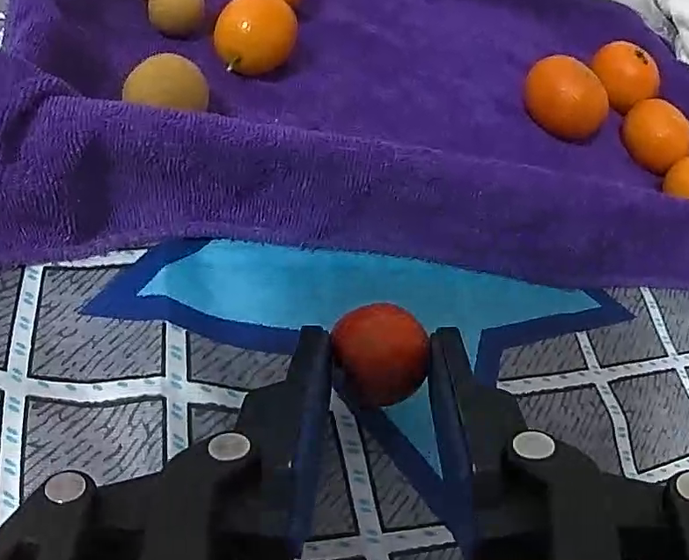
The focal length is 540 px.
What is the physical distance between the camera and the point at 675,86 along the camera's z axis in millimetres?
267

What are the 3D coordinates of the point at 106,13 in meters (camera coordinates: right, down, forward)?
(-0.092, -0.097, 0.173)

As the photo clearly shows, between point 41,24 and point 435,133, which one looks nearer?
point 41,24

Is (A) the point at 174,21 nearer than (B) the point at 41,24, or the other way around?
(B) the point at 41,24

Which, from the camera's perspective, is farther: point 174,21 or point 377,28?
point 377,28

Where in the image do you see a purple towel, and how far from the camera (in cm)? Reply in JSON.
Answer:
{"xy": [386, 158], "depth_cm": 14.2}

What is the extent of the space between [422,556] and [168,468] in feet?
0.231

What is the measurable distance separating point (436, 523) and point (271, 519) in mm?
65

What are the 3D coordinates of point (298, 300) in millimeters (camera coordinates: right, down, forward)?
(-13, 6, 151)

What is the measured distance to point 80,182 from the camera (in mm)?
122

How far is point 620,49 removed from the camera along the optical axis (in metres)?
0.249

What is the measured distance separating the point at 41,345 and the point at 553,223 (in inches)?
5.97

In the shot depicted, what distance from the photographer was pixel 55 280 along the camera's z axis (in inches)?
5.24

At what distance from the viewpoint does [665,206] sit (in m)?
0.169

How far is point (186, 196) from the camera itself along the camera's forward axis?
13.8cm

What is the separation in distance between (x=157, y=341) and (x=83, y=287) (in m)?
0.026

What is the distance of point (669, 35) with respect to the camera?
0.370m

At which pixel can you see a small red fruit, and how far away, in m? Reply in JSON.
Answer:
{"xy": [381, 349], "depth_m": 0.117}

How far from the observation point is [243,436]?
83mm
